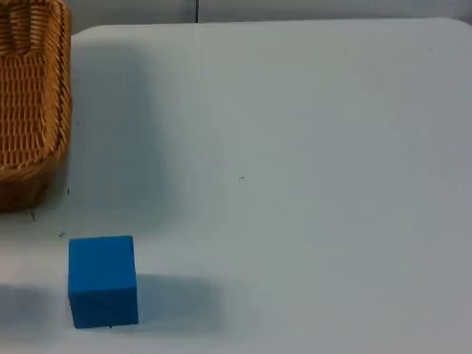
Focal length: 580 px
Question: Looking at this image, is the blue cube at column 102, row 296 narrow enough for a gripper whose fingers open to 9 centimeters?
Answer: yep

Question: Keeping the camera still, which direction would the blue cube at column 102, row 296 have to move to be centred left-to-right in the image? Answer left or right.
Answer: right

